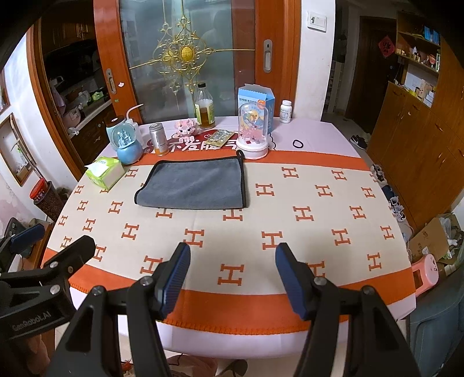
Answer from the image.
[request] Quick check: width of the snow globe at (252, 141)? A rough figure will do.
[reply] 9 cm
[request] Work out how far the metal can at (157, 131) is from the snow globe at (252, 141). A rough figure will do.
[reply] 32 cm
